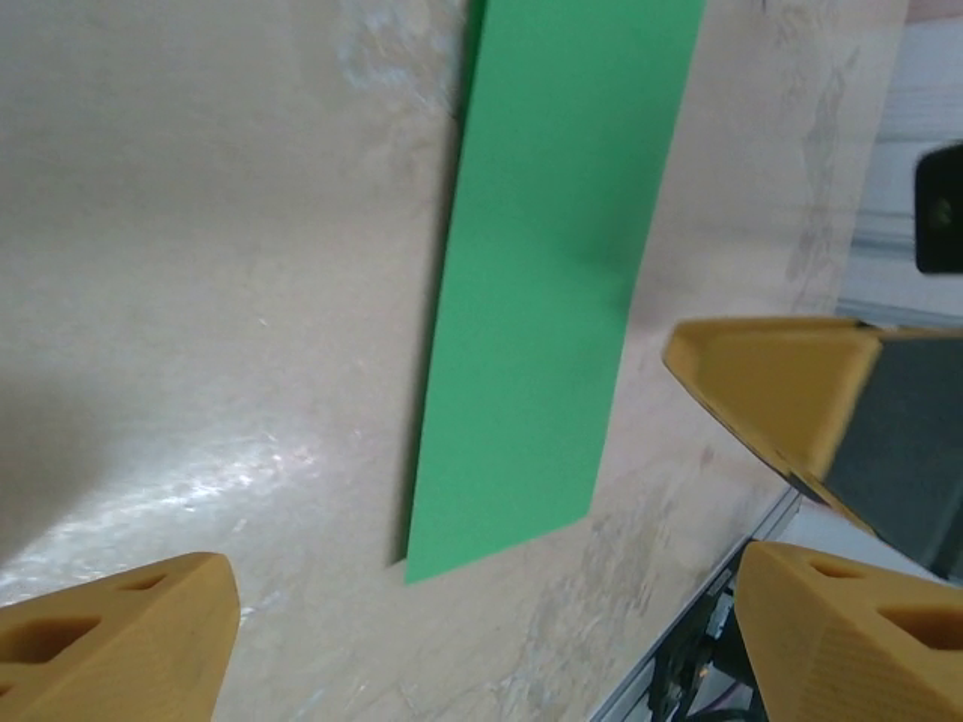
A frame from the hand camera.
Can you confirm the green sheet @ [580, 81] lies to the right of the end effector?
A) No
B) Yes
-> B
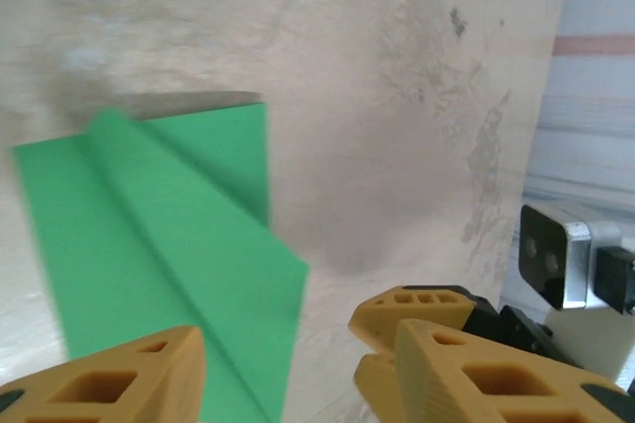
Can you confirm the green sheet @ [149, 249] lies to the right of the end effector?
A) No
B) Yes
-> A
